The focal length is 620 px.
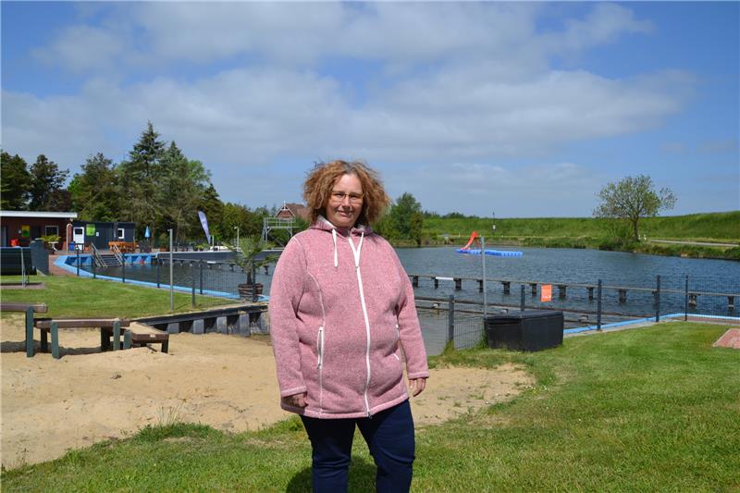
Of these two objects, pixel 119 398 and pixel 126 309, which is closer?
pixel 119 398

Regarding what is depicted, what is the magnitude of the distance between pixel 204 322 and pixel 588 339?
9.08m

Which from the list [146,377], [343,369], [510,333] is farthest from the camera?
[510,333]

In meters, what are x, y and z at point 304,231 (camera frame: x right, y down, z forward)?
(-0.28, -0.06, 2.69)

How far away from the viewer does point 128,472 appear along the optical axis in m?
3.96

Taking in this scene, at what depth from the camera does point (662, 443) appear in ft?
14.1

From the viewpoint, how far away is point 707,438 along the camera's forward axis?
434 centimetres

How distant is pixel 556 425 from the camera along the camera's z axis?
511cm

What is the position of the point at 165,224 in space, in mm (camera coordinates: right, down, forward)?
(-20362, -2206, 61188)

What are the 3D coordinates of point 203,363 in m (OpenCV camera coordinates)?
(-2.38, 1.68, 8.83)

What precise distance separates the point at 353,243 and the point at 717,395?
4.84 metres

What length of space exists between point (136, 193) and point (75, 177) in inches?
1004

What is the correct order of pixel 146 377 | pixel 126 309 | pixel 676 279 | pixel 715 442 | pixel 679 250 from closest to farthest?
1. pixel 715 442
2. pixel 146 377
3. pixel 126 309
4. pixel 676 279
5. pixel 679 250

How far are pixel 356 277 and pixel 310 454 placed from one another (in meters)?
2.25

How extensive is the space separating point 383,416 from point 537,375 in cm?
572

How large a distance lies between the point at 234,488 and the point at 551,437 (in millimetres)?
2432

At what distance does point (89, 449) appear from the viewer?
4.88m

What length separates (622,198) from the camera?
71.6m

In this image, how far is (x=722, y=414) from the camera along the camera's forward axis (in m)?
5.01

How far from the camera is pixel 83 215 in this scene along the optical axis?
60.5 meters

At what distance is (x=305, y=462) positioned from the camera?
161 inches

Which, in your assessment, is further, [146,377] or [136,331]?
[136,331]

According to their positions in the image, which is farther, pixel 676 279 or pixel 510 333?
pixel 676 279
